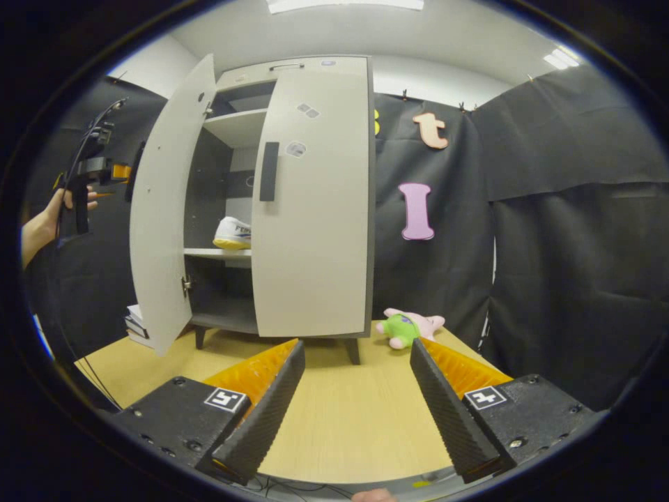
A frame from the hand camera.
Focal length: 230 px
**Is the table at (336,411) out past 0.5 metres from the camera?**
No

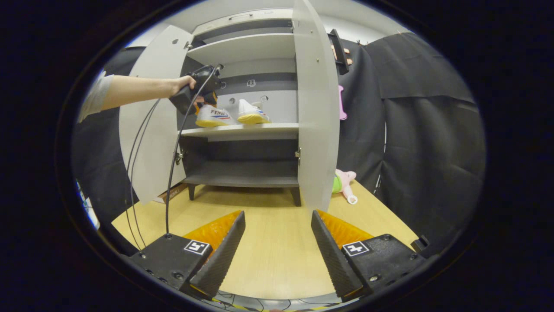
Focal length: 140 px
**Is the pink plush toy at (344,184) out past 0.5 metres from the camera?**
Yes

